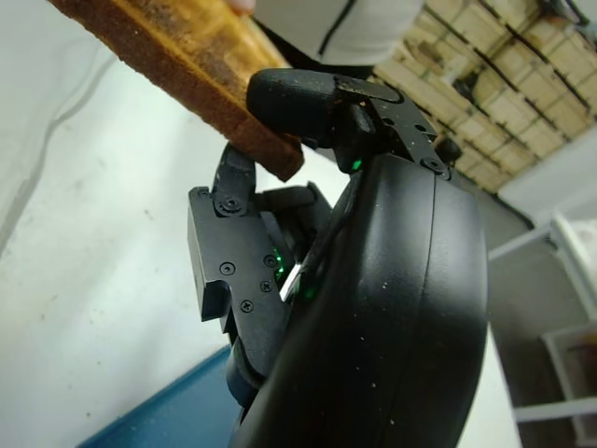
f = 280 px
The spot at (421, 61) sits 3.47 m from the camera.
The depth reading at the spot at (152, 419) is 0.18 m.
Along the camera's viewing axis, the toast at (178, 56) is 0.10 m out.
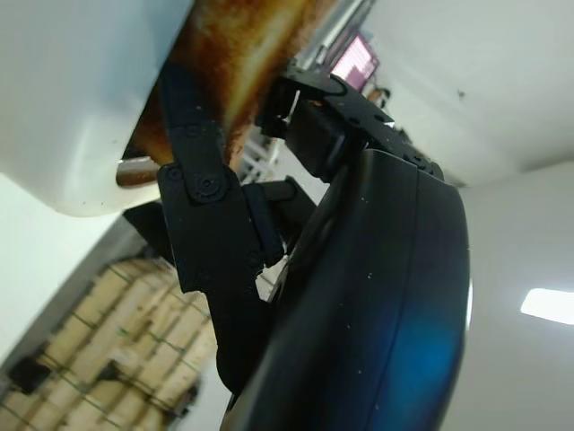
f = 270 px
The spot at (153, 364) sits 3.59 m from the camera.
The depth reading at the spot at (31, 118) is 0.08 m.
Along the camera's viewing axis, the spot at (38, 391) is 2.99 m out.
